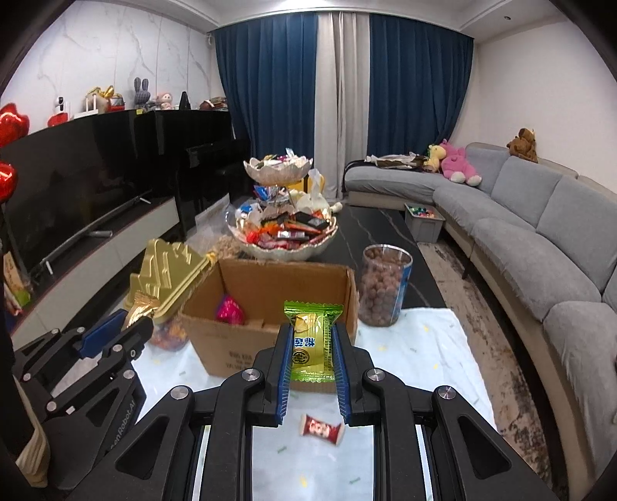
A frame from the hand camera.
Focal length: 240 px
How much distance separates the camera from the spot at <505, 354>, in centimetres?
76 centimetres, roughly.
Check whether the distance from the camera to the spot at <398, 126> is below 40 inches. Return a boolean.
false
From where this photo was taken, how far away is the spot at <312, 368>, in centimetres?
The camera is 11 centimetres from the spot at <312, 368>.
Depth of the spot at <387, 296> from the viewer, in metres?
I'd estimate 0.43 metres.
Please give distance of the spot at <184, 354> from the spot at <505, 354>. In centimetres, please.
It's about 121 centimetres.
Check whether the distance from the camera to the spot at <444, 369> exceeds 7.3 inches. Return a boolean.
true
